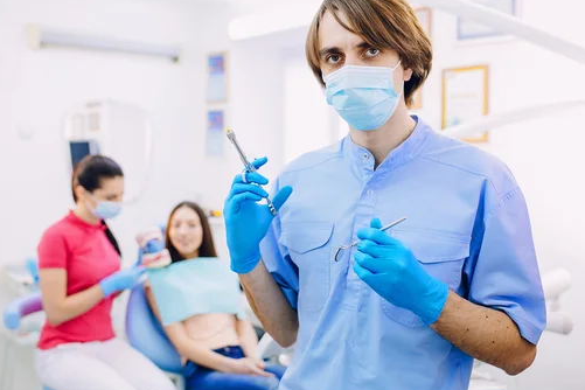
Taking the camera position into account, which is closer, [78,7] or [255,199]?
[255,199]

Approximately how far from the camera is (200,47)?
4007 millimetres

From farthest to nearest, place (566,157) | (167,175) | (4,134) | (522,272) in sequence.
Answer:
(167,175) → (4,134) → (566,157) → (522,272)

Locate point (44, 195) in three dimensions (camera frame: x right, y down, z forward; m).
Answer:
(-1.40, 0.00, 3.45)

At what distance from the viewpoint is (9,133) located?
3310 mm

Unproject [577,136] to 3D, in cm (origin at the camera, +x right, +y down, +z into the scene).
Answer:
(106, -22, 223)

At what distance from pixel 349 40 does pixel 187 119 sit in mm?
3116

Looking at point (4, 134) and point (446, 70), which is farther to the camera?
point (4, 134)

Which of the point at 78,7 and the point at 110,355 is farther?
the point at 78,7

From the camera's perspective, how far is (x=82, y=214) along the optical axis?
2.48 metres

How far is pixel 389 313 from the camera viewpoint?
1.04 m

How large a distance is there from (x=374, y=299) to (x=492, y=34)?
1739 mm

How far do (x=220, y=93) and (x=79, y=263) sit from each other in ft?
5.78

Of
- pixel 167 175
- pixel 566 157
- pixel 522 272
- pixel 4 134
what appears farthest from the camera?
pixel 167 175

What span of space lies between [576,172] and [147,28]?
2708 mm

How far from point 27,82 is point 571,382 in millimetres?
3048

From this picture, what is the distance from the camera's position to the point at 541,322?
1027mm

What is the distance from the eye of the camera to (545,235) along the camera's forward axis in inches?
90.6

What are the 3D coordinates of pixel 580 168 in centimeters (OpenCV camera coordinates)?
(107, -10, 222)

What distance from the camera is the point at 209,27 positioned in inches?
155

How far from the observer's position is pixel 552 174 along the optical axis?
228cm

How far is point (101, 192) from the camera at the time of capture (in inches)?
97.1

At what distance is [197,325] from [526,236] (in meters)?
1.67
